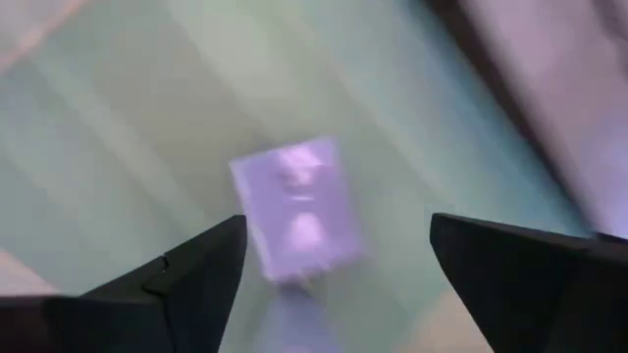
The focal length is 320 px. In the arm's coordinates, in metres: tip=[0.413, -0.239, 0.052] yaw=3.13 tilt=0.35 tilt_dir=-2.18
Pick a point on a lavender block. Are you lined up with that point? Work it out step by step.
Lavender block: pixel (296, 208)
Going straight down, the gripper lands at: (321, 211)
Offset right in the picture ≈ -0.011 m
Offset up in the picture ≈ 0.002 m
Picture right, in the arm's axes = (cos(yaw), sin(yaw)) = (cos(3.13), sin(3.13)) = (-1.000, 0.012)
Picture up, in the arm's axes = (-sin(yaw), cos(yaw)) = (-0.012, -1.000)
Move = offset right · picture right + offset up · picture up = -0.011 · (-1.000, 0.012) + 0.002 · (-0.012, -1.000) = (0.011, -0.002) m
Target = tip + move = (0.413, -0.239) + (0.011, -0.002) = (0.424, -0.241) m
Length of the move = √(0.011² + (-0.002)²) = 0.011 m
Lined up (within 0.02 m)? 0.011 < 0.02, so yes
